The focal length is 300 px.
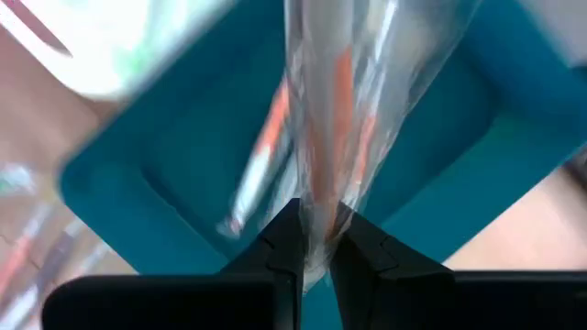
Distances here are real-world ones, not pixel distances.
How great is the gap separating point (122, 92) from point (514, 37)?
21.2 centimetres

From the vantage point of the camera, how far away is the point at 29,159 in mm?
224

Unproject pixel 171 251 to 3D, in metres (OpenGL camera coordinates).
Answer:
(-0.080, -0.058, -0.197)

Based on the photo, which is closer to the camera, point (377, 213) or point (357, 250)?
point (357, 250)

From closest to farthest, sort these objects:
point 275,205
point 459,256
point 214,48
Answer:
point 214,48 < point 275,205 < point 459,256

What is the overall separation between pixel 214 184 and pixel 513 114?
0.222 m

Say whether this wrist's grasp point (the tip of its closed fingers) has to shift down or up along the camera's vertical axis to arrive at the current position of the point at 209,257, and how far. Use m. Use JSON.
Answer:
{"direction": "down", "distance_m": 0.051}

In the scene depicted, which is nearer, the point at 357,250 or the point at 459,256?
the point at 357,250

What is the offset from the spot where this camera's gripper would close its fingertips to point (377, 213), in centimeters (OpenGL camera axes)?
(5.5, -1.9, -12.2)

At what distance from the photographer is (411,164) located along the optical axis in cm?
22.8

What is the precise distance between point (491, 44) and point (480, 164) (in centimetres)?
8.0

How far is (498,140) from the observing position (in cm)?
21.6

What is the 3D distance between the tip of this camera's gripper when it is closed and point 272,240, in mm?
39

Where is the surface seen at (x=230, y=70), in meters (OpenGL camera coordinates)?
(-0.044, 0.067, -0.213)

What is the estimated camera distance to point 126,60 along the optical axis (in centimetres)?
18.5

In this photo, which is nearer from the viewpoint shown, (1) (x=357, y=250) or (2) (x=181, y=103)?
(1) (x=357, y=250)

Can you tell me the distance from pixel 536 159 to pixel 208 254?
0.740ft

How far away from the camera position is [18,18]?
14.2 centimetres

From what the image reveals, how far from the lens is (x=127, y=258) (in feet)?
0.546

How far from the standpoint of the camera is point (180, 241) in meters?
0.210

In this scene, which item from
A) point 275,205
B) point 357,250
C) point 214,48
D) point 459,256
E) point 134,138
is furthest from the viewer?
point 459,256

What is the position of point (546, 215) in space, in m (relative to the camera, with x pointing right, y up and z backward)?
(0.203, -0.041, -0.237)

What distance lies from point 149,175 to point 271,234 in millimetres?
180

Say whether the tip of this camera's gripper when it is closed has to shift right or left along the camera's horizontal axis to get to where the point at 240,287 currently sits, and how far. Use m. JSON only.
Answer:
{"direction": "left", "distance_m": 0.017}

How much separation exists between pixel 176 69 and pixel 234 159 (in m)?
0.083

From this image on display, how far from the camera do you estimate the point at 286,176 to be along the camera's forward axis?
0.715 ft

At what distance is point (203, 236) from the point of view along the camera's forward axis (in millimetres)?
231
